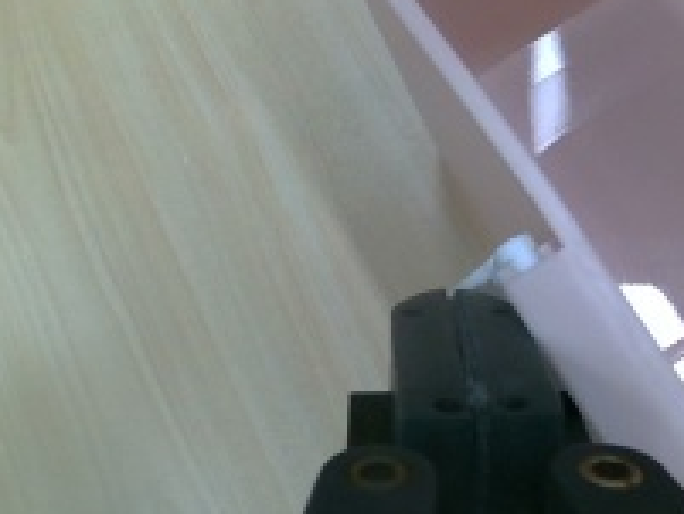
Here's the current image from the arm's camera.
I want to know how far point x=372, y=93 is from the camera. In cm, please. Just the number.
24

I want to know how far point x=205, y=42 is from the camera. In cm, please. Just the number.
26

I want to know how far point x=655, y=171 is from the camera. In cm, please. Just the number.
21

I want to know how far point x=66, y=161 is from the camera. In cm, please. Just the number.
26

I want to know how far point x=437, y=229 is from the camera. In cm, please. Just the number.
22

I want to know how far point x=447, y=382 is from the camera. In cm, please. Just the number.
9

